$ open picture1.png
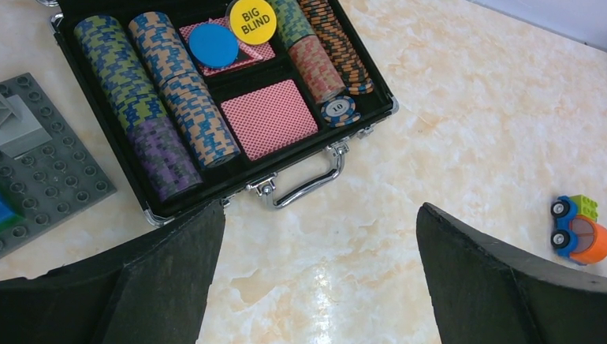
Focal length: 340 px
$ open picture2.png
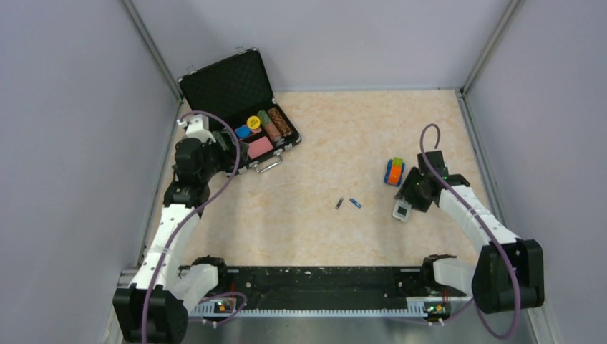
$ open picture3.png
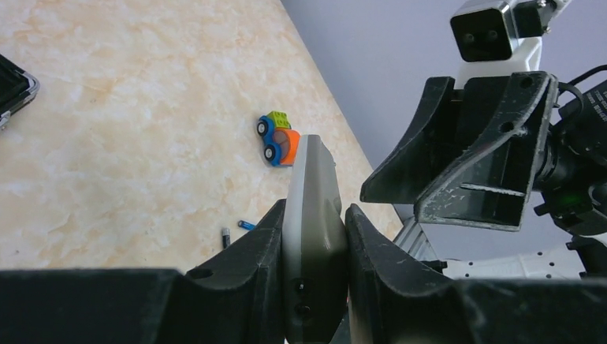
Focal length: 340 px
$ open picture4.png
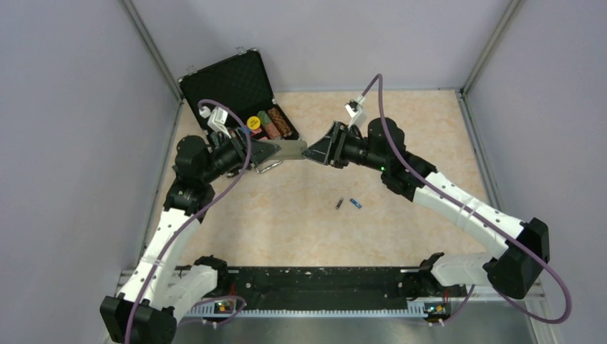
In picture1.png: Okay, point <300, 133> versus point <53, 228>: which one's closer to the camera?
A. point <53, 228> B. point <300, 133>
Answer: A.
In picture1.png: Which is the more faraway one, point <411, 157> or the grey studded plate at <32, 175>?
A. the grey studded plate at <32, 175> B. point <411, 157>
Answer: B.
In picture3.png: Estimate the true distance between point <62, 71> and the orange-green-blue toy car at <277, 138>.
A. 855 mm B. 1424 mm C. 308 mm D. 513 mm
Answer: C.
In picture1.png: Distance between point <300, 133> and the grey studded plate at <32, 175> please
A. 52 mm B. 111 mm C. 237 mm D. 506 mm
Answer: C.
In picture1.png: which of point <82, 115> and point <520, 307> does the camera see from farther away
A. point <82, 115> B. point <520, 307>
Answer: A.
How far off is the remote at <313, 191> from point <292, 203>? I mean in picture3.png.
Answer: 9 mm
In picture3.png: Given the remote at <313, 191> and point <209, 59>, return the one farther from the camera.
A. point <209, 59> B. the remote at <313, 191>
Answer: A.
